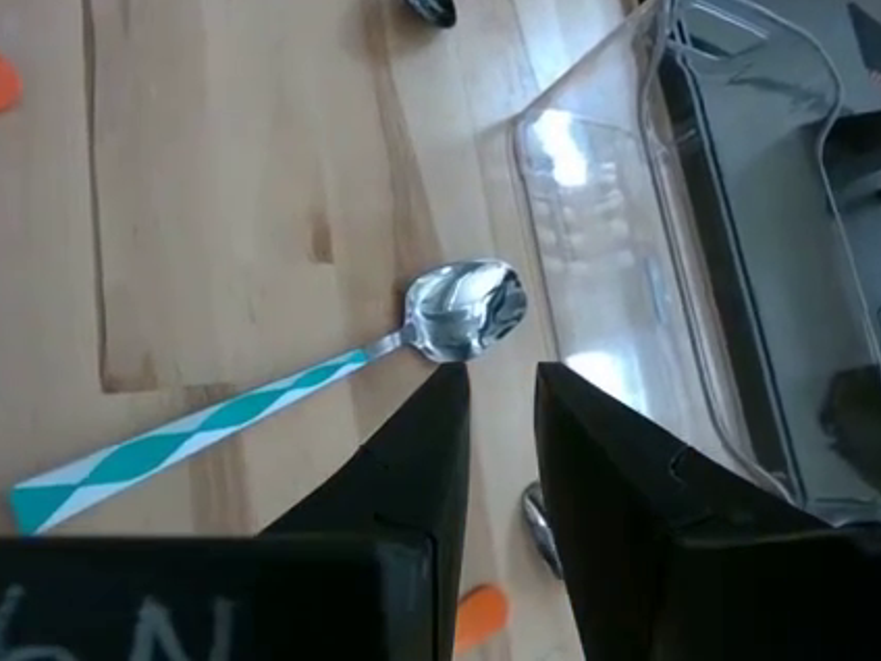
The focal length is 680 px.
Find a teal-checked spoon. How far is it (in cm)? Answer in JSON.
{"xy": [206, 441], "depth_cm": 21.4}
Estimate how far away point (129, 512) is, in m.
0.20
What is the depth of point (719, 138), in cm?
45.3
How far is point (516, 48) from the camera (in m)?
0.38
